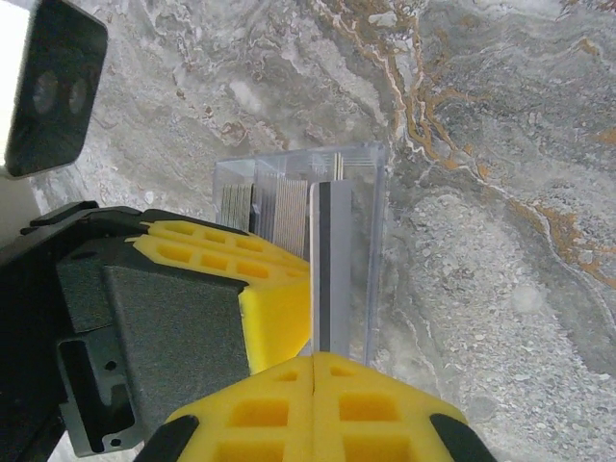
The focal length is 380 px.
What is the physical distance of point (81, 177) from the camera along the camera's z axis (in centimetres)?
34.5

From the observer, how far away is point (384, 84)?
200 millimetres

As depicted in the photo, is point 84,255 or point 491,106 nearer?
point 84,255

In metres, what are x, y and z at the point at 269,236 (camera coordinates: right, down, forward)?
(-0.016, 0.002, 0.154)

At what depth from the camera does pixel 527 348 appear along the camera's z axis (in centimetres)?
16.4

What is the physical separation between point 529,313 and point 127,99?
325 millimetres

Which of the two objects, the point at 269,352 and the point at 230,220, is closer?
the point at 269,352

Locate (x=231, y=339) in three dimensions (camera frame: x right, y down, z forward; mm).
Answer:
(-21, 30, 103)

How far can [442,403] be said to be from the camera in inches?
2.61

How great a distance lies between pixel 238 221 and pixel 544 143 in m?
0.14

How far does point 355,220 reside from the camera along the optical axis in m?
0.21

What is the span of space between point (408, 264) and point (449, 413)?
0.13 meters

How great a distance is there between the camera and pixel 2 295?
0.08 metres

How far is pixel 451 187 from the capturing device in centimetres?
18.1

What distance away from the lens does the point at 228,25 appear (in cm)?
25.7

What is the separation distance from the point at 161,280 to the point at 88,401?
1.94 inches

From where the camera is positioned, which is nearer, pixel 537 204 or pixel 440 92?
pixel 537 204

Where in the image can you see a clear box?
(376, 241)

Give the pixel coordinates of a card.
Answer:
(323,269)
